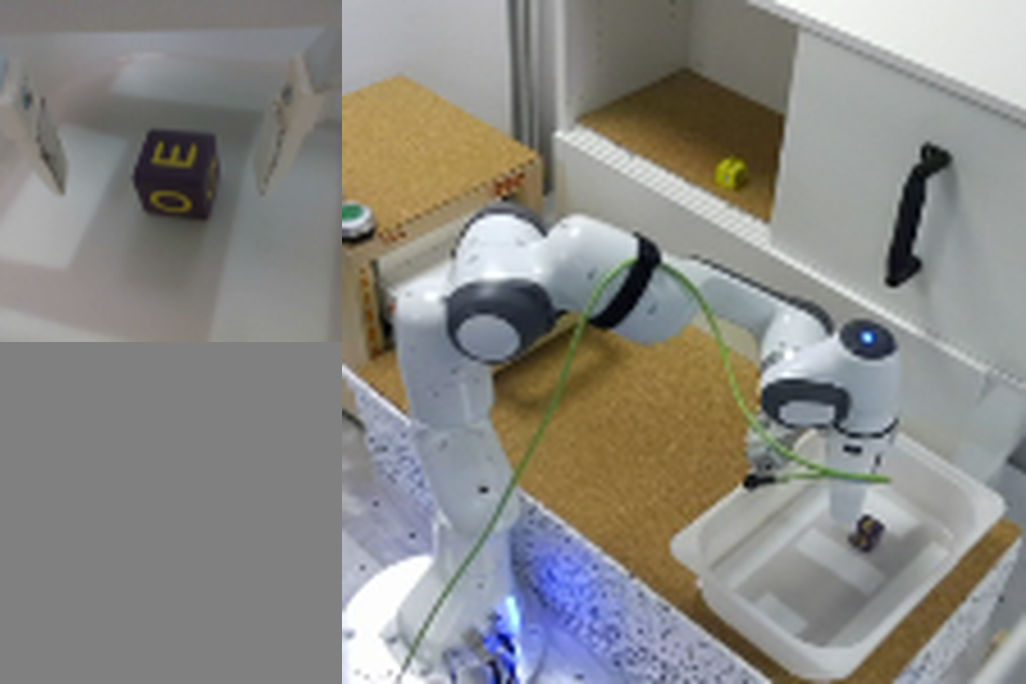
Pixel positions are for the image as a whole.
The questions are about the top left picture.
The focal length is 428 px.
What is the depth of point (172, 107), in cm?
27.3
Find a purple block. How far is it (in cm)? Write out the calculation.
Pixel: (172, 177)
Opposite edges: (177, 132), (177, 213)
Size in the image = 213 - 132 = 81 px
True size ≈ 4.1 cm
Depth = focal length * true size / size in the image = 428 * 4.1 / 81 = 21.7 cm
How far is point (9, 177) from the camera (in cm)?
25.6
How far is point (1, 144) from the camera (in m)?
0.27
